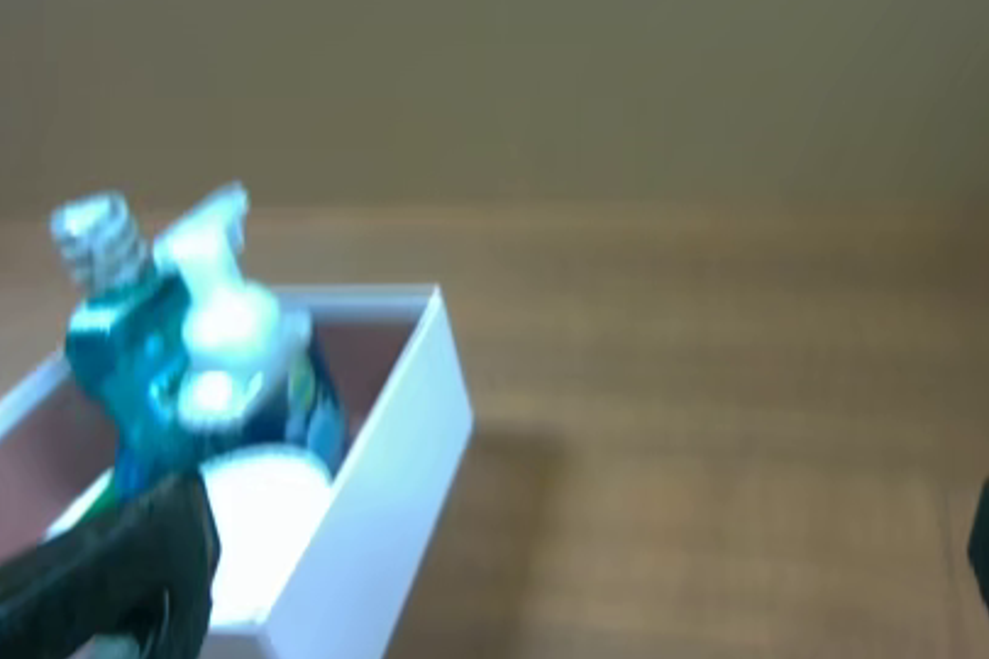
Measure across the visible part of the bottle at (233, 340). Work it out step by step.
Real size ≈ 10.7 cm
Edge pixels: (191, 212), (268, 444)
Size in pixels = sqrt((268 - 191)^2 + (444 - 212)^2) = 244 px
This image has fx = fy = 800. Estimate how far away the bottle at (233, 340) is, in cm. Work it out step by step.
Depth = focal length * real size / size in pixels = 800 * 10.7 / 244 = 35.1 cm
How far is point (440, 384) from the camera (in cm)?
40.8
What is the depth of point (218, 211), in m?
0.347
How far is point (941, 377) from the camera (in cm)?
45.1
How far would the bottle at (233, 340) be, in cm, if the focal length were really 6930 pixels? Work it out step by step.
Depth = focal length * real size / size in pixels = 6930 * 10.7 / 244 = 303.9 cm
